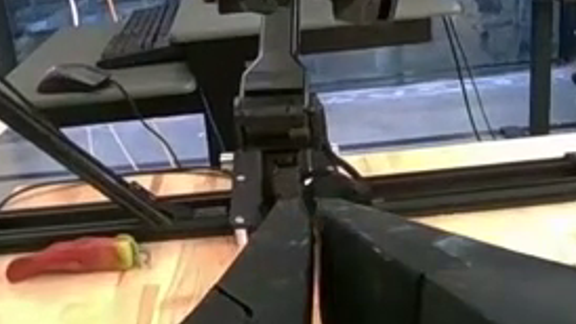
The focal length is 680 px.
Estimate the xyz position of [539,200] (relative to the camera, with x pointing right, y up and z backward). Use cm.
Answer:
(26.0, -3.9, -72.8)

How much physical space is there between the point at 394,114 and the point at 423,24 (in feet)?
7.40

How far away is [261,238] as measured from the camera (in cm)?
9.0

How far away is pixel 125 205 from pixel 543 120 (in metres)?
2.45

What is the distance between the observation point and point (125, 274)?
65.8 cm

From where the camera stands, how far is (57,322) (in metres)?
0.59

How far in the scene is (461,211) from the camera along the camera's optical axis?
2.369ft

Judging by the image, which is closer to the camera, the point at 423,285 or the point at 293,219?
the point at 423,285

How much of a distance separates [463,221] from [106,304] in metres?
0.36

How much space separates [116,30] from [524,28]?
2.80 metres

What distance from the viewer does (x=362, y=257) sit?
3.29 inches

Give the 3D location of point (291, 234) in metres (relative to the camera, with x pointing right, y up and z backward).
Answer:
(0.000, -0.010, -0.092)

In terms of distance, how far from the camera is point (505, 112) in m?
3.19

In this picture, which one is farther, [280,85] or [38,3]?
[38,3]

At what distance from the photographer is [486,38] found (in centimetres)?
365.9

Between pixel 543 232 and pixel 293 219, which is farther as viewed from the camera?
pixel 543 232

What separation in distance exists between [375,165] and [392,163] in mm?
21

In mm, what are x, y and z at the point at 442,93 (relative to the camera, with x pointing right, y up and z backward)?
(782, 353, -3502)

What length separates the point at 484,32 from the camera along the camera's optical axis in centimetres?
364.4

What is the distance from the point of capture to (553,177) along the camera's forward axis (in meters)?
0.76

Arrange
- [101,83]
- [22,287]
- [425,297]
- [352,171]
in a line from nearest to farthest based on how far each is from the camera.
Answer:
[425,297] < [22,287] < [352,171] < [101,83]

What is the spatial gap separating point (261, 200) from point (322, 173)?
0.07 metres

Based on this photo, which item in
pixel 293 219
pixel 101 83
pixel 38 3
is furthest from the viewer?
pixel 38 3
